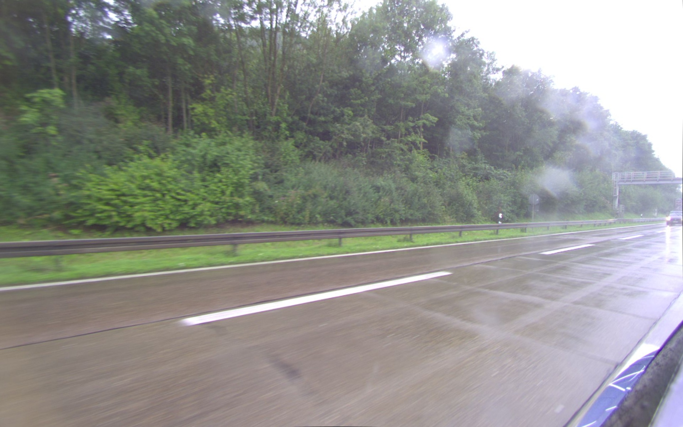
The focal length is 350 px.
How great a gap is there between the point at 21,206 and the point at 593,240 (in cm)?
2384

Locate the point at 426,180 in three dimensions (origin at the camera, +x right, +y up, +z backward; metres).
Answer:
(6.83, 2.10, -27.04)

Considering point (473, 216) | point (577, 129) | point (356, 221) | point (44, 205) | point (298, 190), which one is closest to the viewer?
point (44, 205)

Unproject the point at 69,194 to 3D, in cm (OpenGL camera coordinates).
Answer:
(-866, 47, -1144)

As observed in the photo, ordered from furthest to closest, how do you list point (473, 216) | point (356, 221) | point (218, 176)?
point (473, 216)
point (356, 221)
point (218, 176)

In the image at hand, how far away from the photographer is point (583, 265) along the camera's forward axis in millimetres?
9571

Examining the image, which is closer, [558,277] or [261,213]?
[558,277]

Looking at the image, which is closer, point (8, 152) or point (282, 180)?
point (8, 152)

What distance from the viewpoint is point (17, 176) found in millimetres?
11536

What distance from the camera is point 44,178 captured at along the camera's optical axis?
11.8m

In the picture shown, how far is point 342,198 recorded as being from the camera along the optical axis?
1888cm

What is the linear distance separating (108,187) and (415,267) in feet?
34.5

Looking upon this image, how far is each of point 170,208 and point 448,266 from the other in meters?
10.2

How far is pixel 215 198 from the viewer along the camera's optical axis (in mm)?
14413

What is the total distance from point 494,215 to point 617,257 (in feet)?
62.2

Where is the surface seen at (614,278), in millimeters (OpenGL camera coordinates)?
(6193, -1484, -7867)

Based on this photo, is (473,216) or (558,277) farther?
(473,216)

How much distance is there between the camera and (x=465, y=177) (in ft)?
103

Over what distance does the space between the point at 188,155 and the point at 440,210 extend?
15.9 meters

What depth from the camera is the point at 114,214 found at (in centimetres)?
1204

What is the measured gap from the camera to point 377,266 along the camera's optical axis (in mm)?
9083

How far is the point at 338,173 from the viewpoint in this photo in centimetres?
2198

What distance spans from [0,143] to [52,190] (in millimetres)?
2295
